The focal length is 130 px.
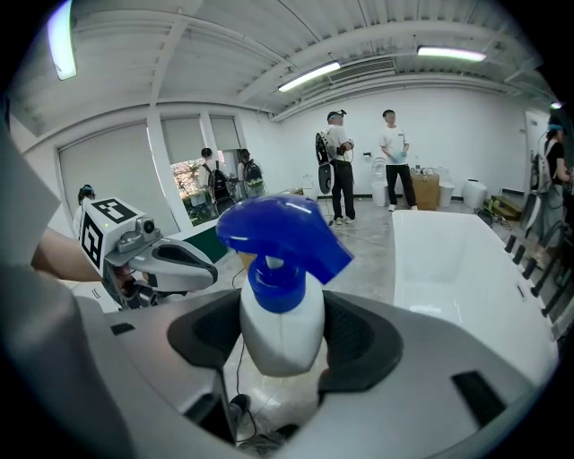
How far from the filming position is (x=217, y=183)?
187.7cm

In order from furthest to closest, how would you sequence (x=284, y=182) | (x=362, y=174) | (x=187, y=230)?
1. (x=284, y=182)
2. (x=362, y=174)
3. (x=187, y=230)

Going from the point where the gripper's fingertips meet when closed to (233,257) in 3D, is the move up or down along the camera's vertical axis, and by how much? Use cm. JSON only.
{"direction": "down", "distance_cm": 43.8}

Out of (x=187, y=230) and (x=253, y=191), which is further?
(x=253, y=191)

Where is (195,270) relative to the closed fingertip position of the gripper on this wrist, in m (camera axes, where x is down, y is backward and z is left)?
(0.001, -0.037, 0.102)

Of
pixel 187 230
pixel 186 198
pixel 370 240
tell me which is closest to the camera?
pixel 370 240

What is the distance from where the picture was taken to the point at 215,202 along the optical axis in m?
1.902

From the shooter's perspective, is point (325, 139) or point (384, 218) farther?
point (384, 218)

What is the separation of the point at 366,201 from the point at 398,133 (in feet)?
5.340

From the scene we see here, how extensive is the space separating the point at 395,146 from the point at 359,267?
203.6 centimetres

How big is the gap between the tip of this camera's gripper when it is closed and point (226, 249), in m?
2.221

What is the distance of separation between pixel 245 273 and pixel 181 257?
1522mm

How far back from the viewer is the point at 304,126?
321.3 cm

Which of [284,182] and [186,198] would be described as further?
[284,182]

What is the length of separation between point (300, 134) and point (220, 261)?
367.0 centimetres

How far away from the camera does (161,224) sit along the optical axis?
70.89 inches

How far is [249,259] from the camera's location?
4.443 feet

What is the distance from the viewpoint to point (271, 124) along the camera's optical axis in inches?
128.62

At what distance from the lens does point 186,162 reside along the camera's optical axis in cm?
207.6

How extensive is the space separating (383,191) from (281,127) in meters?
3.281

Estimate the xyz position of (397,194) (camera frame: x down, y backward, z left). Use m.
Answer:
(-0.722, -2.654, -2.672)

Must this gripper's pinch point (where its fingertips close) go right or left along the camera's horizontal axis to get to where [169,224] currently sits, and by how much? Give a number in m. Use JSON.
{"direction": "left", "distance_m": 1.929}

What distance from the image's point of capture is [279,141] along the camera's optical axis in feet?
11.639

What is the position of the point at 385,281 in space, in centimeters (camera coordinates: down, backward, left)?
(50.1, -99.8, -88.7)

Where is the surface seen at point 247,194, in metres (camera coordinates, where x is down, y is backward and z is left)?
(-0.655, -2.754, 0.769)

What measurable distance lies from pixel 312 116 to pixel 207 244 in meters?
3.798

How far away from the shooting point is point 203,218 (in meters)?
3.063
